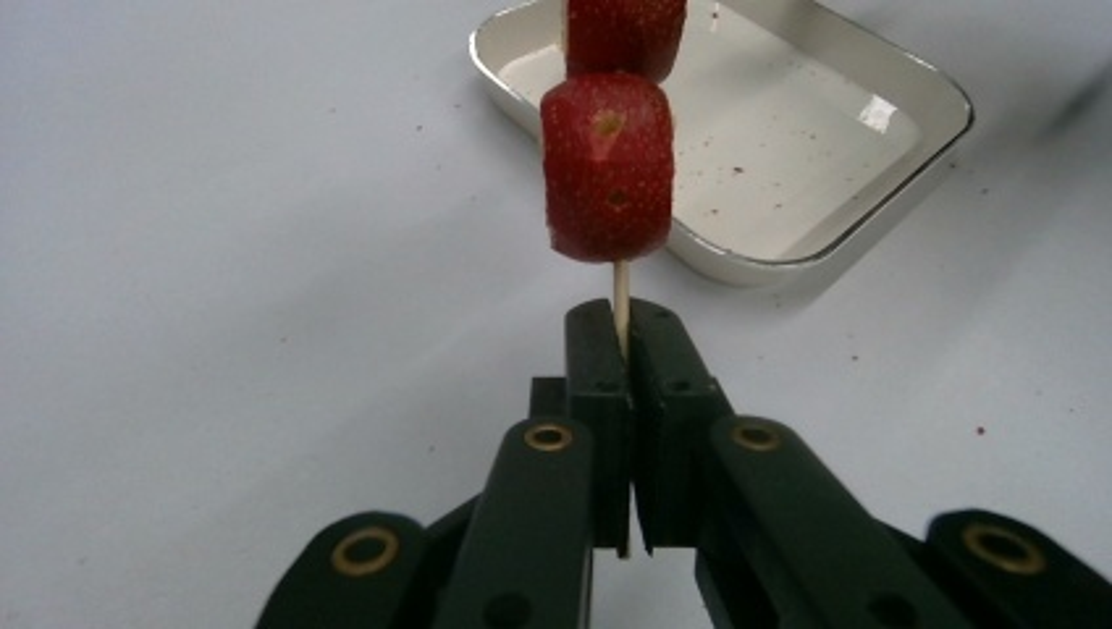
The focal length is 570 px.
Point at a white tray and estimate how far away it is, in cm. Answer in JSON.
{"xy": [819, 119], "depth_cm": 22.4}
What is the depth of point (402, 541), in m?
0.058
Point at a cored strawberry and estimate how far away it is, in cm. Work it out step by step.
Pixel: (604, 111)
Endpoints: (607, 74), (607, 260)
Size in the image = 260 − 74 = 186 px
Physical size ≈ 2.5 cm
Depth = focal length × physical size / size in the image = 570 × 2.5 / 186 = 7.7 cm
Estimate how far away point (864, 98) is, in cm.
23.6
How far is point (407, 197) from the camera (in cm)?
18.4
